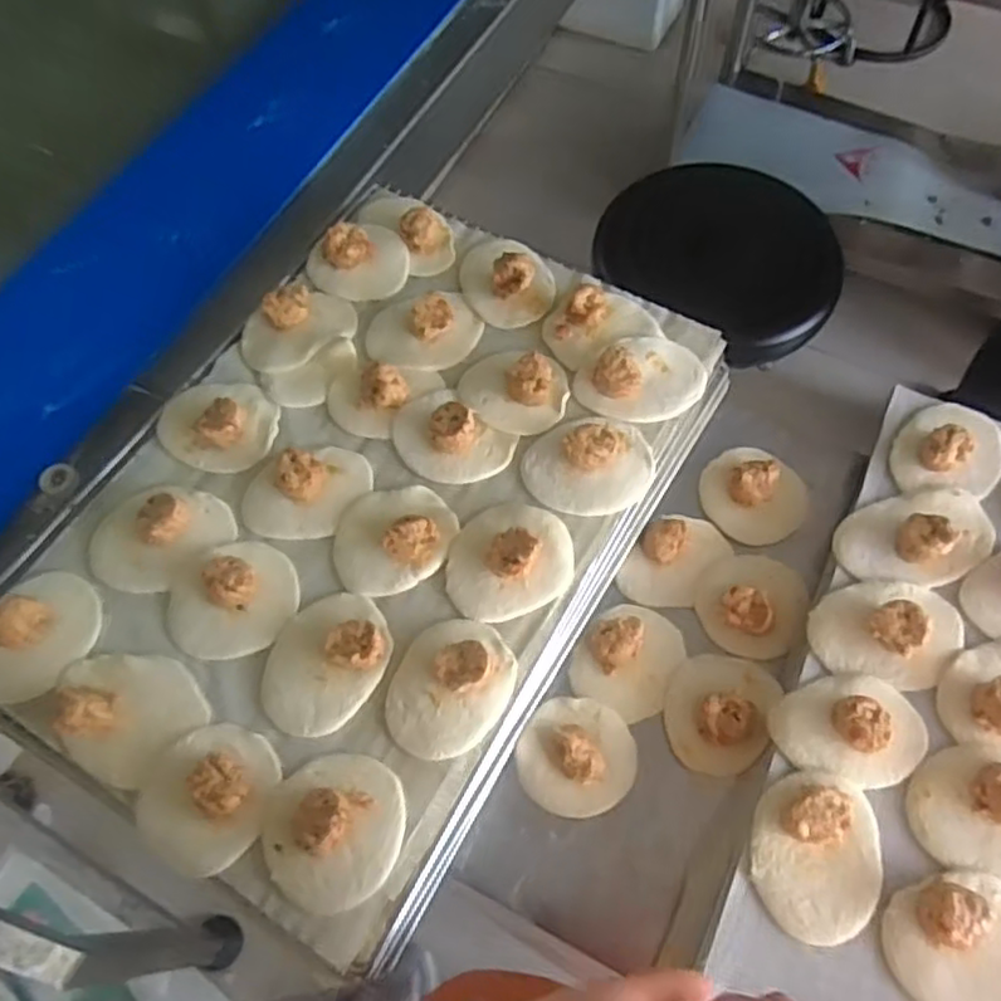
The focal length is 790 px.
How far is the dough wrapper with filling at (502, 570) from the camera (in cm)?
61.6
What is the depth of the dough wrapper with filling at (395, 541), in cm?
63.4
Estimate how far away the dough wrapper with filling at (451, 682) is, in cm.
58.3
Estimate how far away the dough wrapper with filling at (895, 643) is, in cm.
60.9
